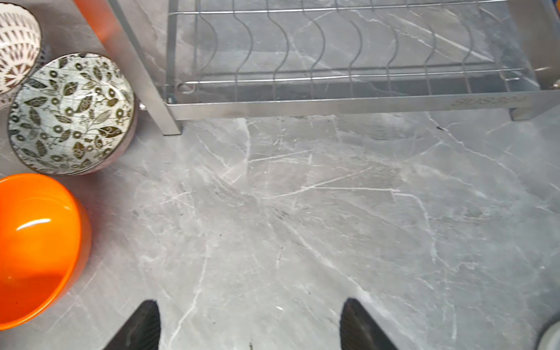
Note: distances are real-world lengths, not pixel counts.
how far is it the point at [358, 268] to the point at [26, 293]

29.5 centimetres

Is the separation between the point at [26, 293] and the camera under 11 centimetres? (Y/N)

N

Guess how far the point at [439, 278] is from the lens.

30.6 centimetres

Tell me the distance from the camera to the point at [552, 256].

31.9 centimetres

Tell me how far it is between the point at [306, 297] and the point at [552, 256].

23.6 centimetres

